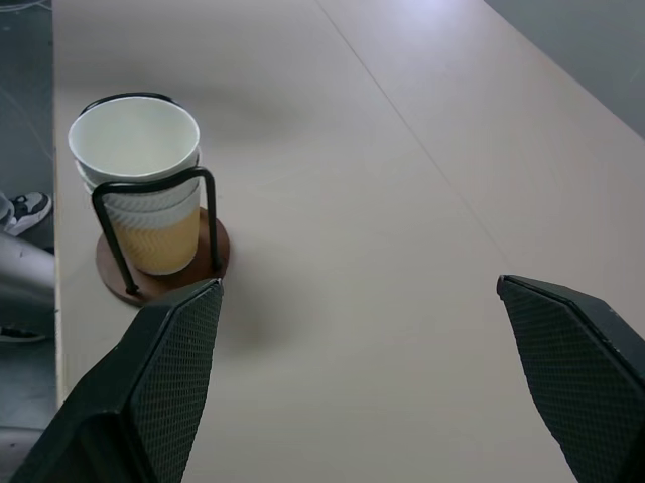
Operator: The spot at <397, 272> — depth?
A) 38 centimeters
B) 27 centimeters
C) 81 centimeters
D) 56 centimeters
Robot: A
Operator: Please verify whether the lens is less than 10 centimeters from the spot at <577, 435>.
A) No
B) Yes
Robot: B
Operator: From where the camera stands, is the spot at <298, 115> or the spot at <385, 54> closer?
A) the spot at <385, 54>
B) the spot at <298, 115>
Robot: B
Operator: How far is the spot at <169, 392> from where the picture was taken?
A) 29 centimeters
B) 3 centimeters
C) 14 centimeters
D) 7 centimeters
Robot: D
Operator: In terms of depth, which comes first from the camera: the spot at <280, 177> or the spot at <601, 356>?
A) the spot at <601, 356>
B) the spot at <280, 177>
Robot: A
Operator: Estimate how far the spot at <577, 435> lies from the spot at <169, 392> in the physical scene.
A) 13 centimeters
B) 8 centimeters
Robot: B
